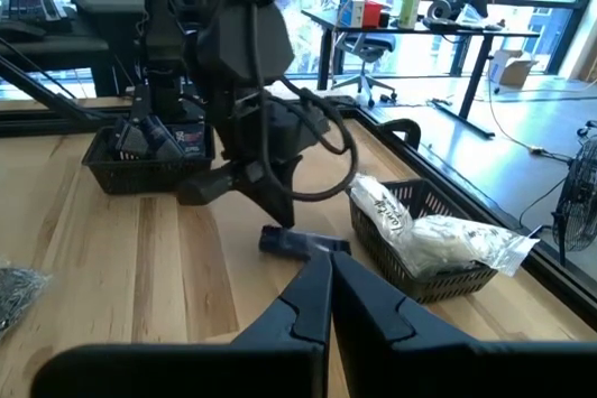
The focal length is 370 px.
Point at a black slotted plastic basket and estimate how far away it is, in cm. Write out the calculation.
Position in the image: (129, 177)
Edge pixels: (82, 161), (212, 159)
Apparent span = sqrt((212 - 82)**2 + (161 - 159)**2) = 130 px
Real span ~ 14.9 cm
Depth = focal length * real span / apparent span = 370 * 14.9 / 130 = 42.4 cm
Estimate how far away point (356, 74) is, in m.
3.50
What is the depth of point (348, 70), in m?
3.57
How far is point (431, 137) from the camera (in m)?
2.79
